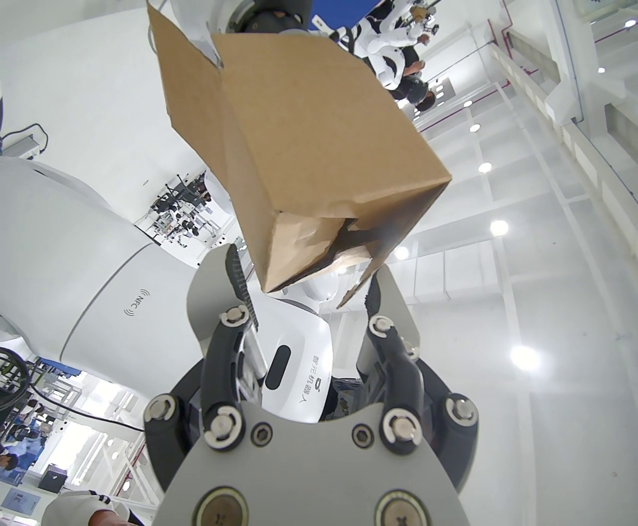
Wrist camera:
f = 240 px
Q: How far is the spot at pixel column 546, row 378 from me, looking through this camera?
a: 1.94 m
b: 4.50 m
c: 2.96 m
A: c
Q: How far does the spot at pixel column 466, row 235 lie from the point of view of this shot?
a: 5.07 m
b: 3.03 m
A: a
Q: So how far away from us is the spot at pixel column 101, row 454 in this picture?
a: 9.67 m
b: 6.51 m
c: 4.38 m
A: c
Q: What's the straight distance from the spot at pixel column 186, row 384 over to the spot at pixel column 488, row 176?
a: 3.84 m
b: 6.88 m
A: b
